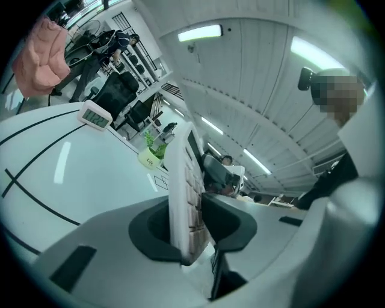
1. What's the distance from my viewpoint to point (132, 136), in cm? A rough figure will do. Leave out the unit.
239
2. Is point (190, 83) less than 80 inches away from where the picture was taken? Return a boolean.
False
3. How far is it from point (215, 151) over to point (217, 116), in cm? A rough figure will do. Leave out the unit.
211
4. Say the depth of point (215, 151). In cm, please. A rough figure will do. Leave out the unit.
506
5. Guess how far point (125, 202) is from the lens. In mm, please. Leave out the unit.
206
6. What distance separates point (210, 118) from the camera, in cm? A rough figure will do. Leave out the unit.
424
